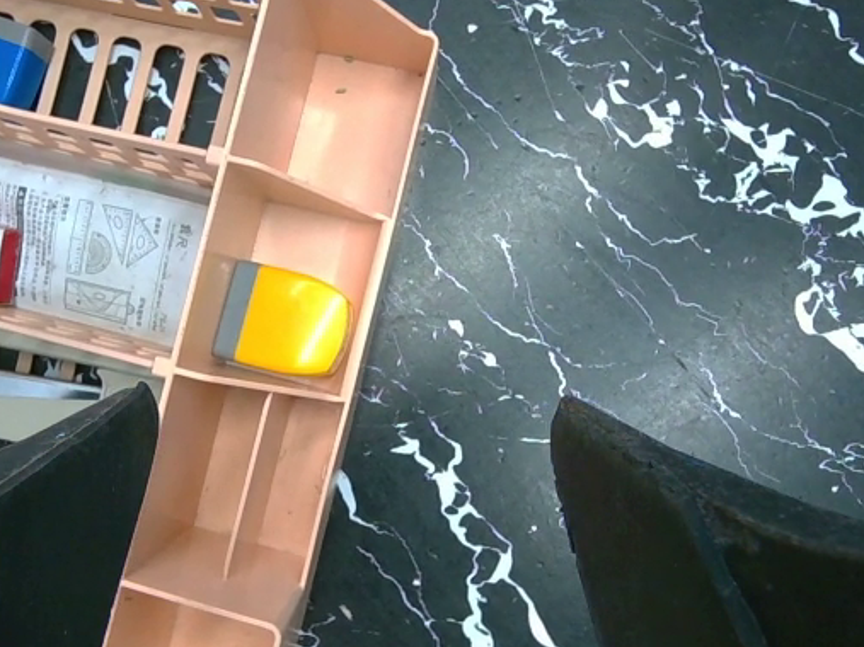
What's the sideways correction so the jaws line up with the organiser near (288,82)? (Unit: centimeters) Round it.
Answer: 3 cm left
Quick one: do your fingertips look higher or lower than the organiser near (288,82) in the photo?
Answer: lower
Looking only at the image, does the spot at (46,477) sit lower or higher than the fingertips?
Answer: lower
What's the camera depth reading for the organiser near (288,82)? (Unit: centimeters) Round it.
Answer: approx. 29 cm
